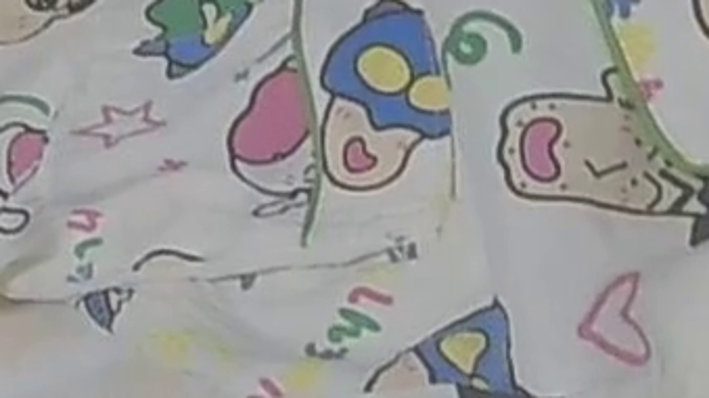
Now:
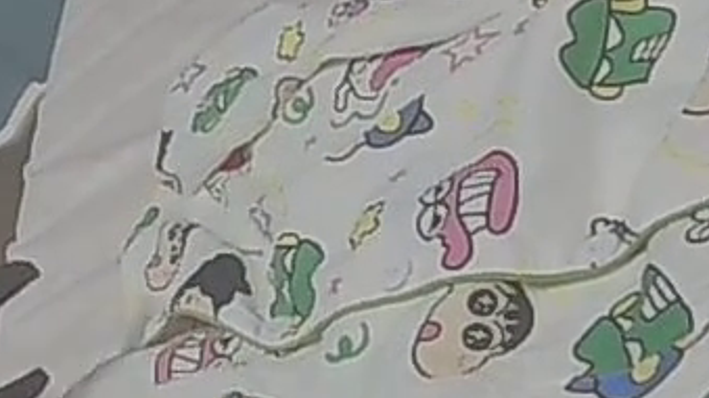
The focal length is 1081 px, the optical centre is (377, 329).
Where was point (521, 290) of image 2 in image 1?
out of view
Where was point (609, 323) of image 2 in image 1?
out of view
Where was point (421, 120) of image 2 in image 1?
out of view
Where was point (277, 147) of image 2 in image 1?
out of view
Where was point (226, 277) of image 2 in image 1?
out of view
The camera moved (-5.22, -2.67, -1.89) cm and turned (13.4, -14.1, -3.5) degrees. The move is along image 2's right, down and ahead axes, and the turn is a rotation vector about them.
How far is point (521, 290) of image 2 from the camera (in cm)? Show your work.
In image 1: out of view, so can't triangulate
Depth by eye ≈ 38.7 cm
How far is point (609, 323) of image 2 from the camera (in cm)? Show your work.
In image 1: out of view, so can't triangulate
Depth by eye ≈ 35.6 cm
